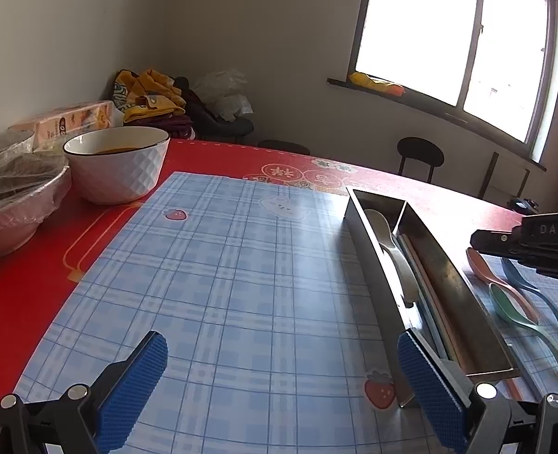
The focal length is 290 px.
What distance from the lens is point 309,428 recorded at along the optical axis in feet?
0.439

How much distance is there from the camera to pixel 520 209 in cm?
110.0

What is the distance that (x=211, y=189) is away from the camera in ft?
1.271

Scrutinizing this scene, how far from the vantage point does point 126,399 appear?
0.222 ft

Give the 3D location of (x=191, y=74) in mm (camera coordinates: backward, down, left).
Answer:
(-1138, -700, 393)

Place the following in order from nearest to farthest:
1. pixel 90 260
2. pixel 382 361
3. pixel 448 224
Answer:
pixel 382 361, pixel 90 260, pixel 448 224

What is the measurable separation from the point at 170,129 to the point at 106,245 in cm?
57.2

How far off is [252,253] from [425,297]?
0.583ft

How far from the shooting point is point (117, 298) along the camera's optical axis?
193 mm

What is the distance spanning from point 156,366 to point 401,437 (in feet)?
0.487

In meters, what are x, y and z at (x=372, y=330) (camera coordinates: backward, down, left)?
(-0.209, 0.081, -0.074)

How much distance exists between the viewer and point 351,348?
0.628ft

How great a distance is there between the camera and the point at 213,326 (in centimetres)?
19.1

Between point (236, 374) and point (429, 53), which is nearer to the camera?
point (236, 374)

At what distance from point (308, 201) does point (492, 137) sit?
1508 mm

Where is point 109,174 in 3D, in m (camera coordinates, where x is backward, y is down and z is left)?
(-0.278, -0.062, 0.189)

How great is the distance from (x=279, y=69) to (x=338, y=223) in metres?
1.050

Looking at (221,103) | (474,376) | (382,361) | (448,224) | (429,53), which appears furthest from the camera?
(429,53)

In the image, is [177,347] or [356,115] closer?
[177,347]

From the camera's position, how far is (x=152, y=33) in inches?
35.72

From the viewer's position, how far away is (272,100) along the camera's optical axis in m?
1.205

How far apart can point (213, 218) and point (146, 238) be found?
0.267 feet

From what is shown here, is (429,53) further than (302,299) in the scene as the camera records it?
Yes
